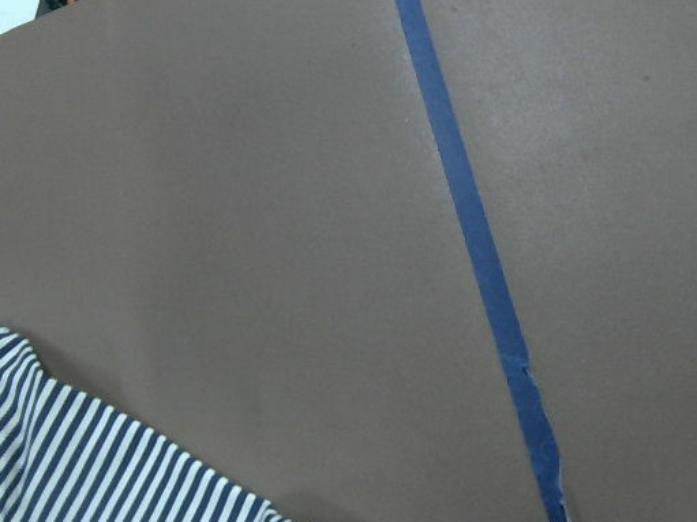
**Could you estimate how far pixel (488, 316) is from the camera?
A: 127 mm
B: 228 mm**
B

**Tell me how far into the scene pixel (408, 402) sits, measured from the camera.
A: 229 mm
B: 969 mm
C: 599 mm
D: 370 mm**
A

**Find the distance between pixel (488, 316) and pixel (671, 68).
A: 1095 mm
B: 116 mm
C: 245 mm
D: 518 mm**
B

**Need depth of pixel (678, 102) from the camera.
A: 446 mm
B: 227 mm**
B

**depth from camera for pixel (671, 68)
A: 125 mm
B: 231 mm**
B

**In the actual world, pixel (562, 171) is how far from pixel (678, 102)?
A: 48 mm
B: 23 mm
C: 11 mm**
A

